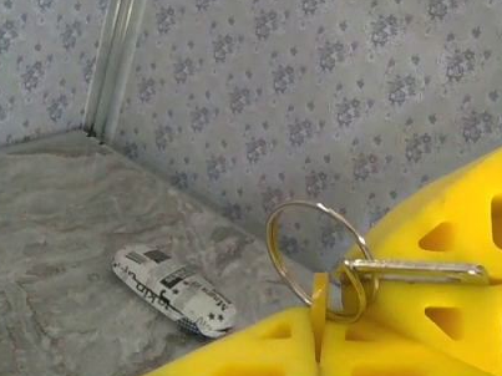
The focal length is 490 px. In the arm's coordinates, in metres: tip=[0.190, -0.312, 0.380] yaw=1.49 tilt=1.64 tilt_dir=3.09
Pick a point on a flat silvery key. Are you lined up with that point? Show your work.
Flat silvery key: at (411, 272)
Spot straight below the gripper: (318, 337)
Gap right in the image ≈ 0.007 m
Gap up in the image ≈ -0.009 m (measured in the arm's xy plane; from this camera angle, the point appears above the landing spot)
Image right, in the arm's axes = (cos(yaw), sin(yaw)) = (cos(1.49), sin(1.49)) = (0.081, 0.997)
Image up, in the arm's axes = (-sin(yaw), cos(yaw)) = (-0.997, 0.081)
Move = gap right × image right + gap up × image up = 0.007 × (0.081, 0.997) + (-0.009) × (-0.997, 0.081) = (0.010, 0.006) m
Goal = tip + move = (0.190, -0.312) + (0.010, 0.006) = (0.200, -0.306) m
Length of the move = √(0.010² + 0.006²) = 0.012 m
Lined up (within 0.02 m)? 0.012 < 0.02, so yes
